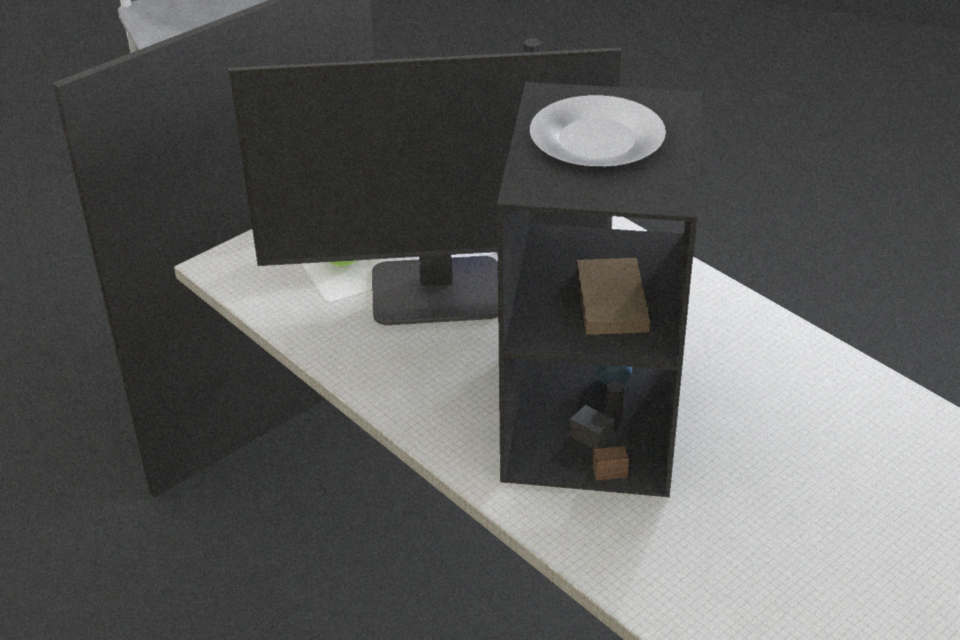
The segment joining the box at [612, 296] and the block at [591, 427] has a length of 23cm.
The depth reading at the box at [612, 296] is 193cm.
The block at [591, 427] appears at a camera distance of 206cm.
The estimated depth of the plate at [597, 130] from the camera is 185cm.
